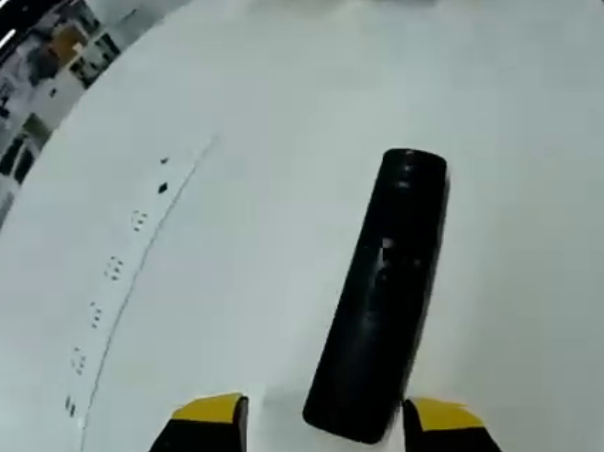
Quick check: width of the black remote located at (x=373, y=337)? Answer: Approximately 1.6 inches.
